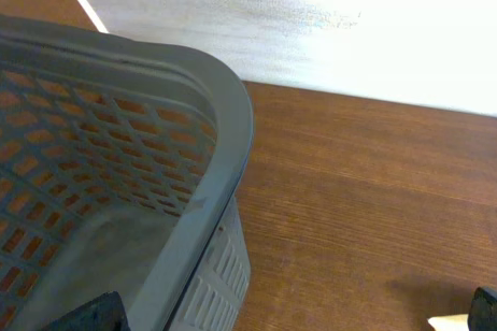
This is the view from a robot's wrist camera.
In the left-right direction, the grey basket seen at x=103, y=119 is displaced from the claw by 17 cm left.
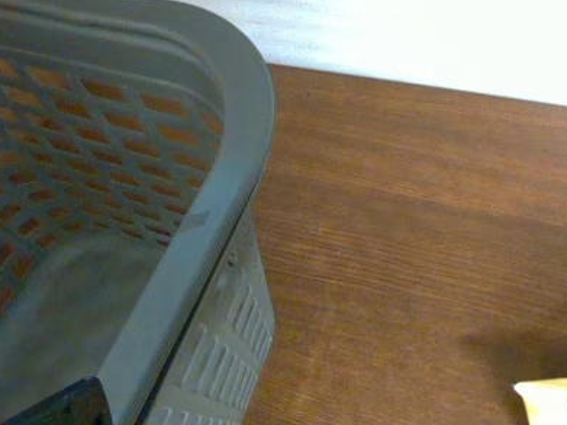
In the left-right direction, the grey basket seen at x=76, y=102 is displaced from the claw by 16 cm left.
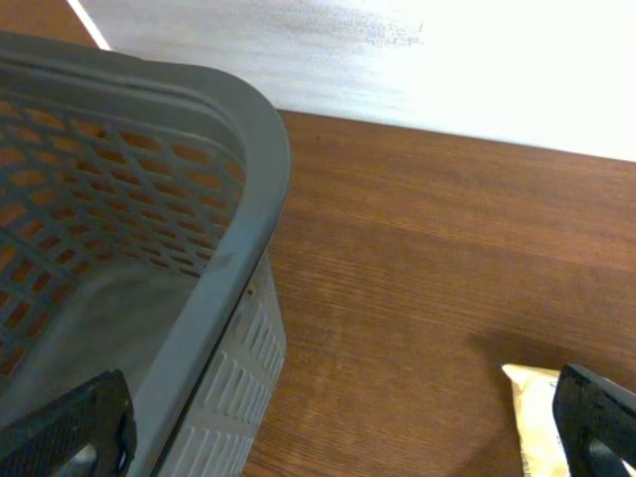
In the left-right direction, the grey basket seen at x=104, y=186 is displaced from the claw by 18 cm left.
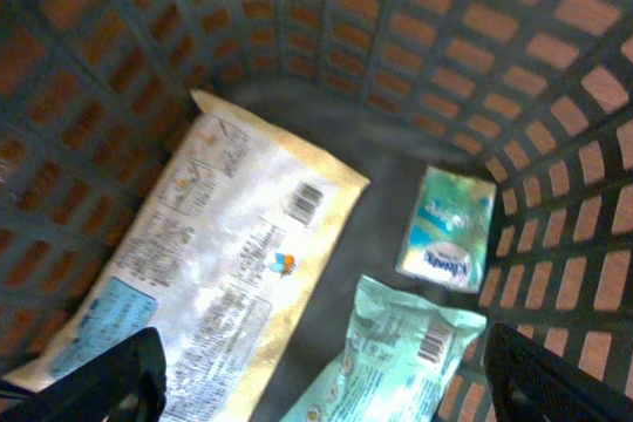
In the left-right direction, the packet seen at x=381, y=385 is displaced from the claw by 3 cm right.
